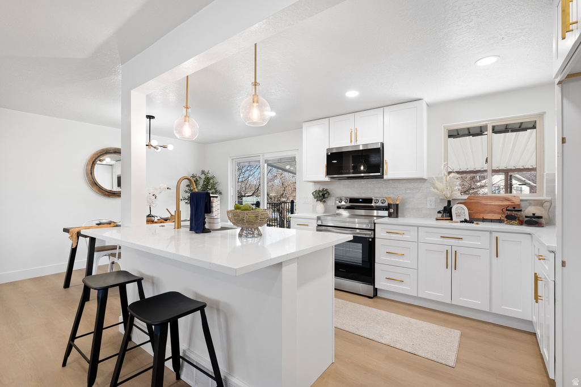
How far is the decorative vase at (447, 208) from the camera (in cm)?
301.5
